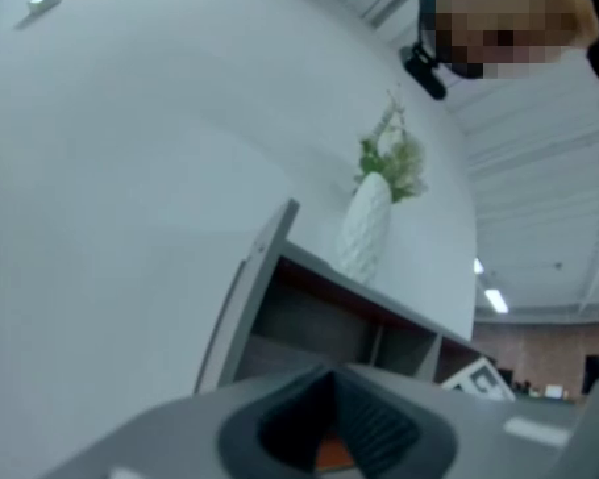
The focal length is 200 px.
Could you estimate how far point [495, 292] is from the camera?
226.8 cm.
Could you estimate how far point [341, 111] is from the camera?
47.2 cm.
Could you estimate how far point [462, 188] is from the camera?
83.6 cm.
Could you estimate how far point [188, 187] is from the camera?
27.7 cm.
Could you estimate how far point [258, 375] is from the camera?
25.1 cm.
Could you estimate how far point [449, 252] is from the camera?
59.9 cm.
